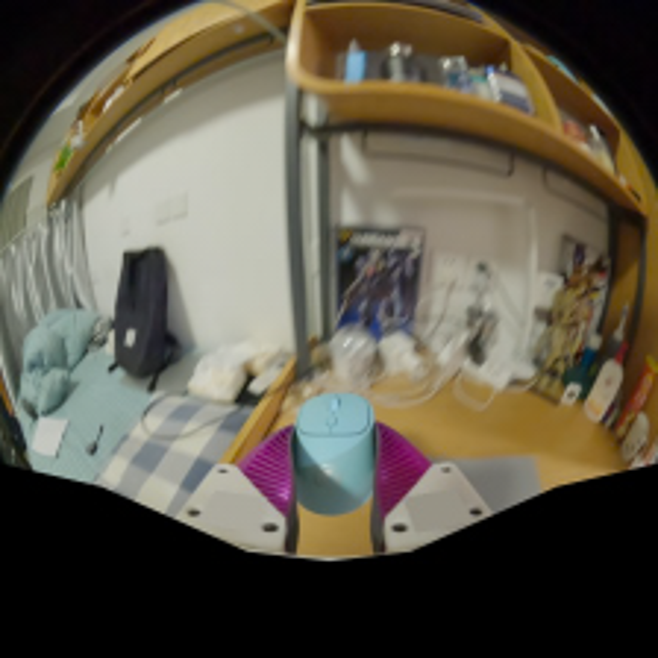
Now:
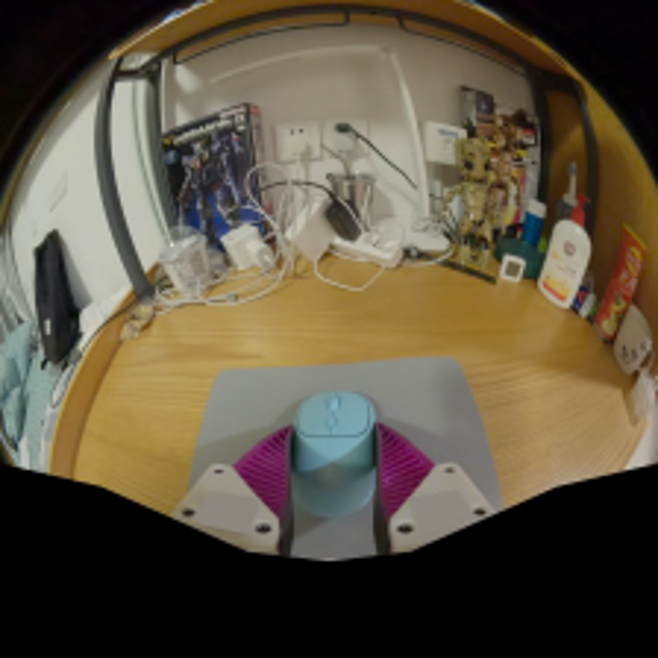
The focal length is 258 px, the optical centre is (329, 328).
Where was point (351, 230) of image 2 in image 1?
[476, 357]
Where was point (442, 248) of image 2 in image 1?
[530, 376]
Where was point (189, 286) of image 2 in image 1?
[354, 380]
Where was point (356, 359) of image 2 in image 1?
[485, 456]
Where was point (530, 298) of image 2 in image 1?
[577, 414]
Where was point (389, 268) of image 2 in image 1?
[498, 393]
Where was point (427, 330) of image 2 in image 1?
[521, 440]
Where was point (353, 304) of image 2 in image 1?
[480, 418]
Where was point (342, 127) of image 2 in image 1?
[481, 266]
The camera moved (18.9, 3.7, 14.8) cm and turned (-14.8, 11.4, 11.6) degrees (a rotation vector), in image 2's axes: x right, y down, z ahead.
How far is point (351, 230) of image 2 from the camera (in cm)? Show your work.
In image 1: (476, 357)
Lens distortion: too large to triangulate
Depth: about 40.1 cm
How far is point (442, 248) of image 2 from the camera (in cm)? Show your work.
In image 1: (530, 376)
Lens distortion: too large to triangulate
Depth: about 42.5 cm
